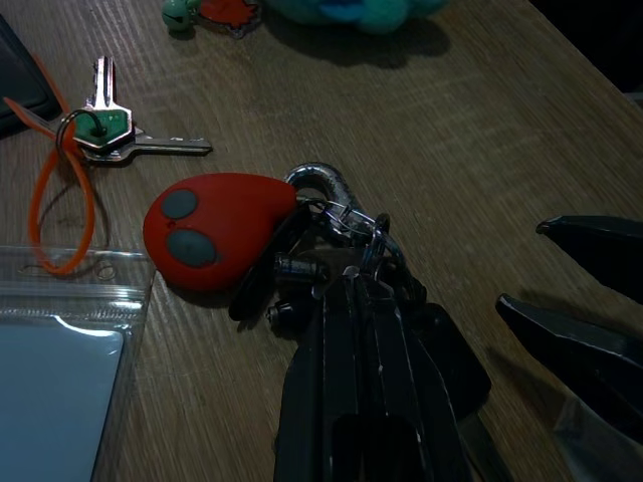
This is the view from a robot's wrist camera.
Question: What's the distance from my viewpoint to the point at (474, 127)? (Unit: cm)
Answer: 17.7

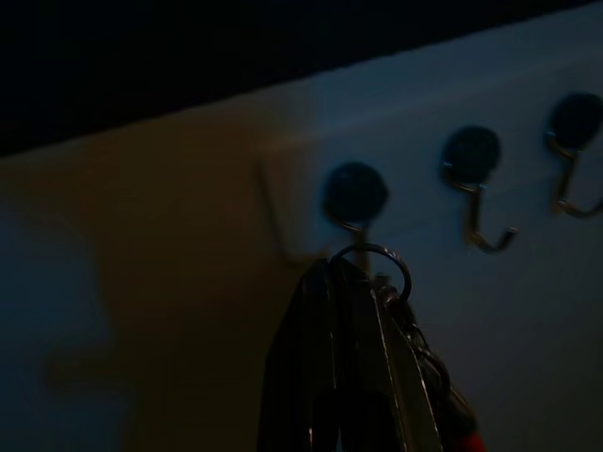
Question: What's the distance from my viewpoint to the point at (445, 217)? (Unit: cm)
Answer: 12.7

